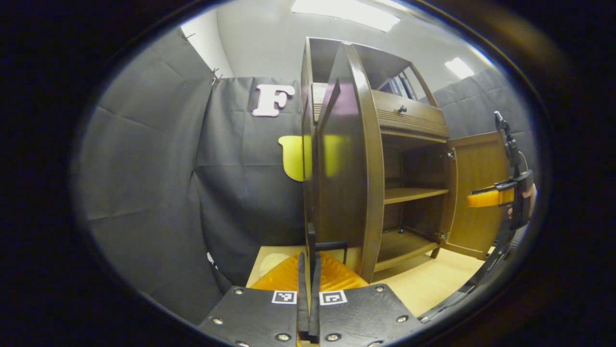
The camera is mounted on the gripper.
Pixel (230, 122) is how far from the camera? approximately 91.9 cm
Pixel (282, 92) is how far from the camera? approximately 101.7 cm
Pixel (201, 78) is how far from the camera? approximately 73.3 cm
